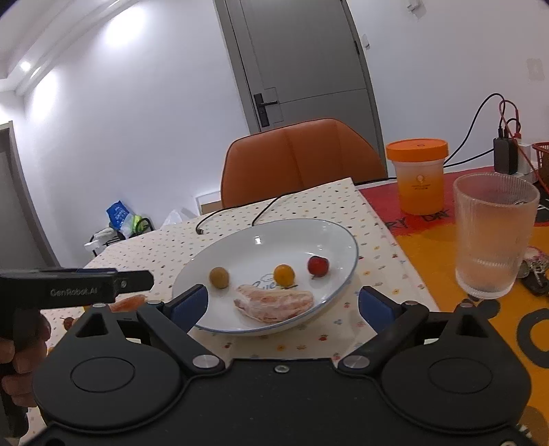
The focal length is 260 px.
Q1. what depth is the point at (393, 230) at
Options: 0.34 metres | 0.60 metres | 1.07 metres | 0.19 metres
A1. 0.34 metres

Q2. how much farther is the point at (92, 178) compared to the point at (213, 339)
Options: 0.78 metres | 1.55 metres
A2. 1.55 metres

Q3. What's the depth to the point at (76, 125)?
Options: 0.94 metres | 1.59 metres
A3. 1.59 metres

